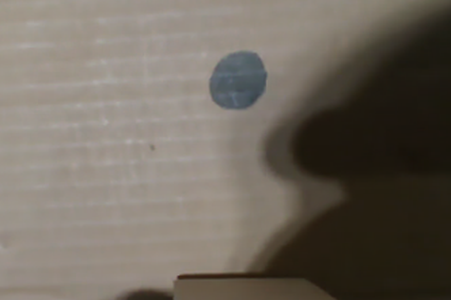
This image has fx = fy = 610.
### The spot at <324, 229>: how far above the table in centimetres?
It's 0.0 cm up.

